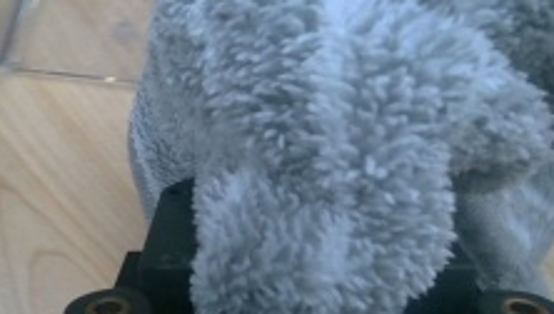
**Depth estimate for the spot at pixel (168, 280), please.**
7.2 cm.

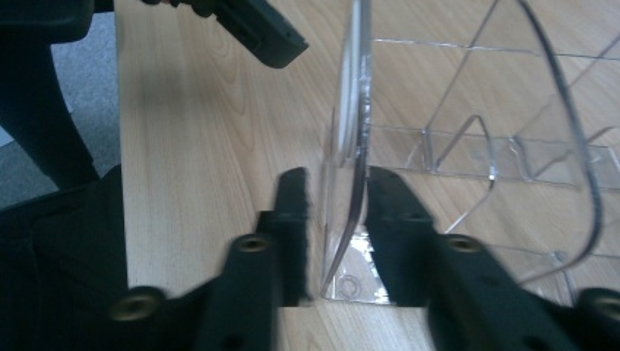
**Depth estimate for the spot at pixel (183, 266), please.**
20.9 cm.

